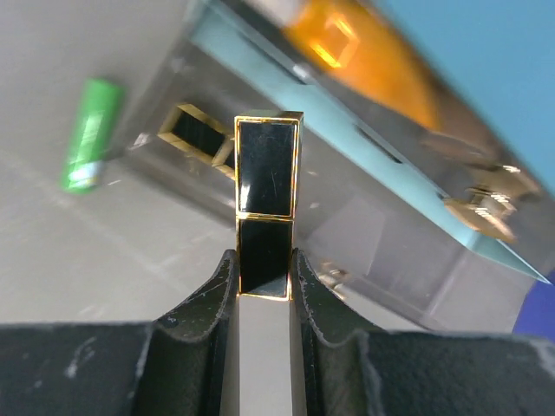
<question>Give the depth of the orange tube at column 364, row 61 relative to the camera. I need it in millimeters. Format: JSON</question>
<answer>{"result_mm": 143}</answer>
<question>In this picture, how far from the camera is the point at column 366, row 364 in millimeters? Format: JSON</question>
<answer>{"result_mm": 46}</answer>
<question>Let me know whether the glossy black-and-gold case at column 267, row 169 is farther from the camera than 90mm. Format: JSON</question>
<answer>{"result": true}</answer>
